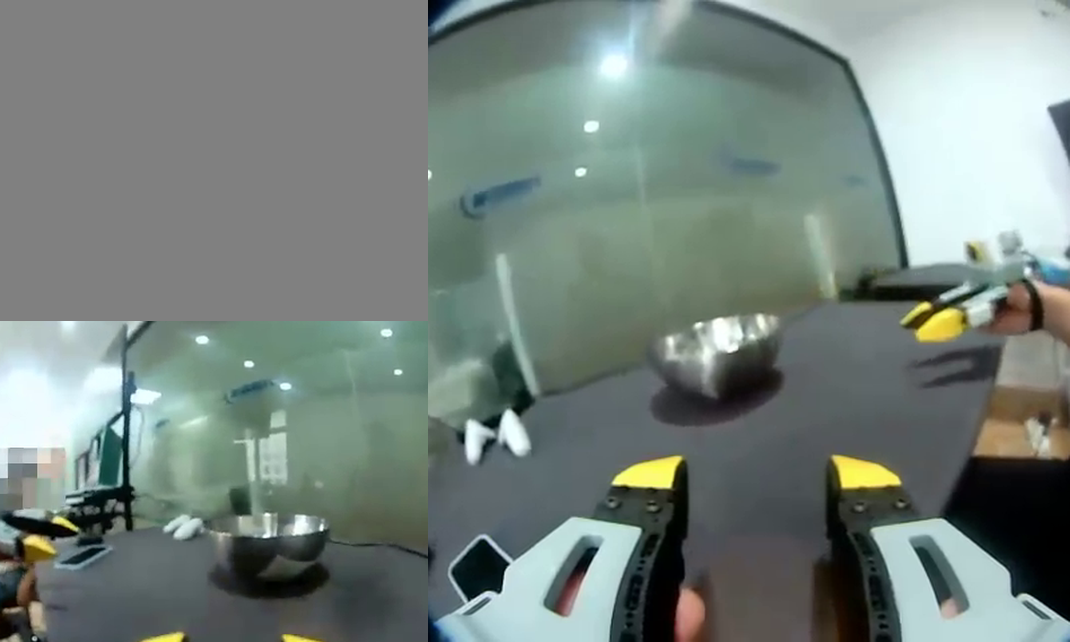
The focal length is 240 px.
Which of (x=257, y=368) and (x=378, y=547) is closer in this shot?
(x=378, y=547)

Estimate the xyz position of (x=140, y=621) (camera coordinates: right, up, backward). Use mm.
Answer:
(-90, -157, -233)

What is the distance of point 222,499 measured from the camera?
987mm

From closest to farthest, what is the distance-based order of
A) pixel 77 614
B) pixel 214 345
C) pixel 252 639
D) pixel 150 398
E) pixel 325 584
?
pixel 252 639, pixel 77 614, pixel 325 584, pixel 214 345, pixel 150 398

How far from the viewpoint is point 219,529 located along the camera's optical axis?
397 millimetres

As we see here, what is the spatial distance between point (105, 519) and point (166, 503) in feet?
2.232

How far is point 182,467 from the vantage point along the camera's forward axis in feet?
3.935

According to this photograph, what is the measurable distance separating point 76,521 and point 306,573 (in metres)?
1.767

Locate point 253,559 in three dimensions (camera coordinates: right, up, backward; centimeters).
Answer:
(4.9, -9.5, -28.1)

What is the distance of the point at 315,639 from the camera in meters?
0.177

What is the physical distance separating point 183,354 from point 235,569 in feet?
4.060

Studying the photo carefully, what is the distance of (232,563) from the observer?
1.000 ft

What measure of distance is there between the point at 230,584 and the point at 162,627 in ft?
0.466

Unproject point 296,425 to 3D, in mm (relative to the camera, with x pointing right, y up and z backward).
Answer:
(259, 189, -726)

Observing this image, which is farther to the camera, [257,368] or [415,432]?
[257,368]

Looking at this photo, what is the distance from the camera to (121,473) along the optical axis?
40.59 inches

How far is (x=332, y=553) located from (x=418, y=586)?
0.753 feet

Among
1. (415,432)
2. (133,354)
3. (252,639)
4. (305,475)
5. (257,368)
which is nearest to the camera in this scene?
(252,639)

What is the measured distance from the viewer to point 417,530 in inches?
17.09

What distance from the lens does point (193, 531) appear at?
0.691 m

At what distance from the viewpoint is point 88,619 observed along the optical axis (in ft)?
0.756

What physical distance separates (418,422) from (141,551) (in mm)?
782

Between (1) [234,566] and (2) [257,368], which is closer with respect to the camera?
(1) [234,566]
